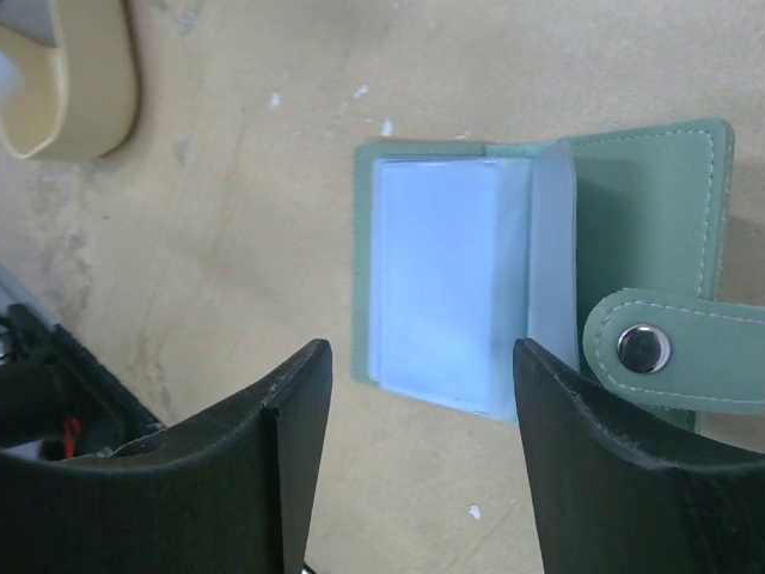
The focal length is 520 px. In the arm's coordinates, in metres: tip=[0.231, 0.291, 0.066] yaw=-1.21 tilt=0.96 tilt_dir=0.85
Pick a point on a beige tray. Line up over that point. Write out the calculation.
Beige tray: at (67, 116)
Spot straight below the gripper: (494, 328)
Gap right in the picture ≈ -0.242 m
Gap up in the picture ≈ 0.101 m
Picture right, in the arm's axes = (cos(yaw), sin(yaw)) = (cos(-1.21), sin(-1.21)) = (0.353, -0.936)
Picture up, in the arm's axes = (-sin(yaw), cos(yaw)) = (0.936, 0.353)
Move = gap right × picture right + gap up × picture up = -0.242 × (0.353, -0.936) + 0.101 × (0.936, 0.353) = (0.009, 0.262) m
New position = tip + move = (0.231, 0.291) + (0.009, 0.262) = (0.240, 0.553) m
Length of the move = √(0.009² + 0.262²) = 0.262 m
Lined up before the move (within 0.02 m)? 0.262 ≥ 0.02, so no
